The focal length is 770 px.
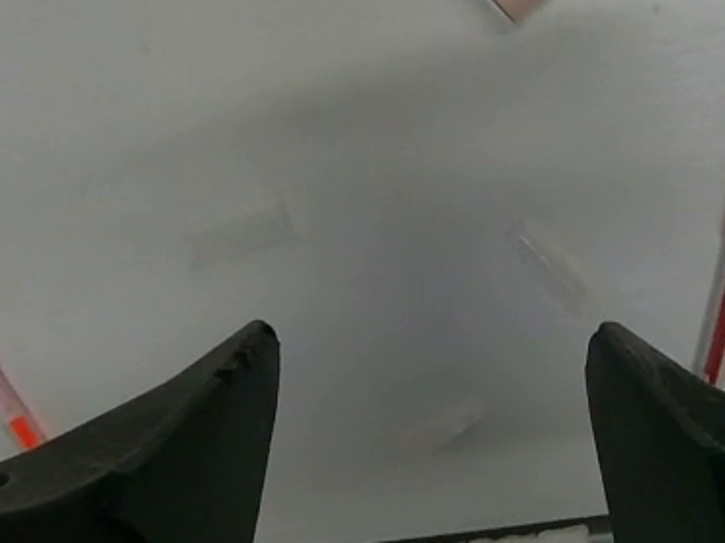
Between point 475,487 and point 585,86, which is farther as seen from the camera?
point 475,487

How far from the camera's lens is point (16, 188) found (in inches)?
11.49

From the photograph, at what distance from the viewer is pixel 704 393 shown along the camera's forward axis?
0.100 metres

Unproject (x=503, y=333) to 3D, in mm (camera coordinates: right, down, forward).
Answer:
(48, 21, 262)

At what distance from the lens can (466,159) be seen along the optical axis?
0.245 metres

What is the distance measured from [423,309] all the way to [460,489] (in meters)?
0.071

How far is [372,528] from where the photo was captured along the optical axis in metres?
0.301

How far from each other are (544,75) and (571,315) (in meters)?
0.080

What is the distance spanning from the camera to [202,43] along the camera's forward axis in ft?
0.838

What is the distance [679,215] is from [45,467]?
0.203m

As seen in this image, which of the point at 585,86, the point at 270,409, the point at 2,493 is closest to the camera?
the point at 2,493

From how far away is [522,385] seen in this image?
266 millimetres

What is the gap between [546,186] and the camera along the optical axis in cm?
24.1

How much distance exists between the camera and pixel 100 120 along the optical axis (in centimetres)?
27.4

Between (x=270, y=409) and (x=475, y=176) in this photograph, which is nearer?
(x=270, y=409)

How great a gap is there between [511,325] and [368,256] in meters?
0.054

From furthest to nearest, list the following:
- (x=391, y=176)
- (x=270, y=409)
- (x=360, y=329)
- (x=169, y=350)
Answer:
(x=169, y=350)
(x=360, y=329)
(x=391, y=176)
(x=270, y=409)

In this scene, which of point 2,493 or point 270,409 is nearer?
point 2,493

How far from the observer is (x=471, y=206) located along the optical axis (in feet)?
0.819

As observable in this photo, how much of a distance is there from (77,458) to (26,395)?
25.8cm

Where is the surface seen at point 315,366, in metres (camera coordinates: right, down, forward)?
(-0.016, 0.034, 0.284)

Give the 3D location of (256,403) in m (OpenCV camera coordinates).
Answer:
(-0.017, 0.022, 0.133)

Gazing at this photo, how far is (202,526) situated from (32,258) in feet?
0.734
